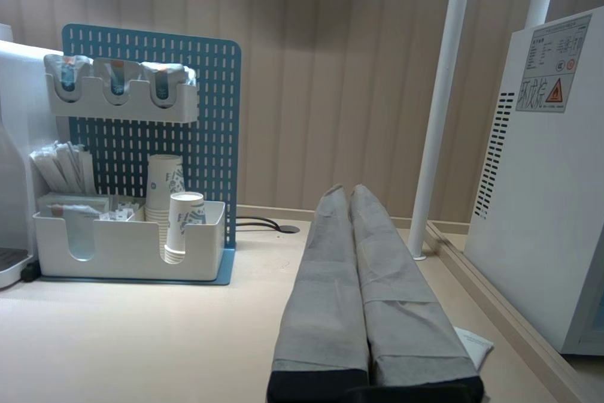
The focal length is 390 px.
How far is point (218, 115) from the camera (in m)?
0.71
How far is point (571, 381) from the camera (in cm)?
46.2
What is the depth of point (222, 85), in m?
0.70
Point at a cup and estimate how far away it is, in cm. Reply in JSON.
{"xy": [187, 204], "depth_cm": 61.9}
